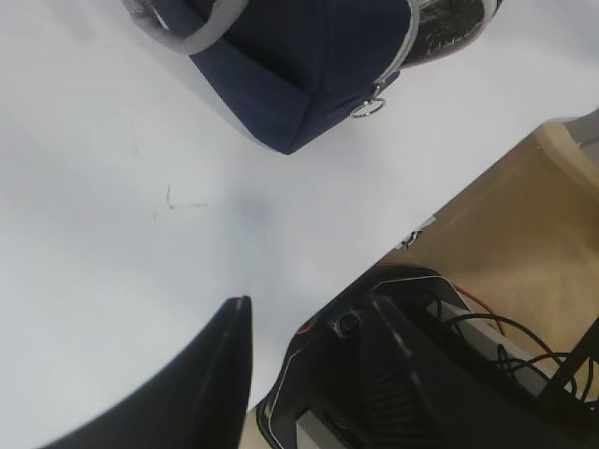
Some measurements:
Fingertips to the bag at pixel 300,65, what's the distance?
Close to 0.181 m.
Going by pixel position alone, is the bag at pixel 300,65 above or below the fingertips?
The bag at pixel 300,65 appears above the fingertips in the photo.
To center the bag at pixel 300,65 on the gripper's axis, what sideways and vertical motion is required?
Move the gripper 0.003 m left and 0.055 m up.
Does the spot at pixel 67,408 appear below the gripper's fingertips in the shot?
Yes.
